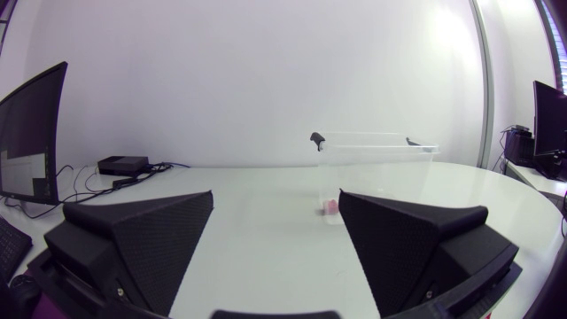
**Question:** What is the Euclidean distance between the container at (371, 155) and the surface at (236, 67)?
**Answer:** approximately 601 millimetres

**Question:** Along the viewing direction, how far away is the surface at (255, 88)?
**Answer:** approximately 751 millimetres

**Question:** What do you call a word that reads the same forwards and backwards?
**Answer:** A palindrome

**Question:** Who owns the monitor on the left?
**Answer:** I can't tell who owns it.

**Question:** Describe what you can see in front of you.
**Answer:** My black gripper fingers are open over a white table against a plain white wall. A clear plastic bin stands on the table, with a small pinkish object visible by it. There are monitors at both sides, and a small black box with cables sits on the left.

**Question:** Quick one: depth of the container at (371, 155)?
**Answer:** approximately 337 millimetres

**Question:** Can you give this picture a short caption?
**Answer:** Robot gripper over a white office table

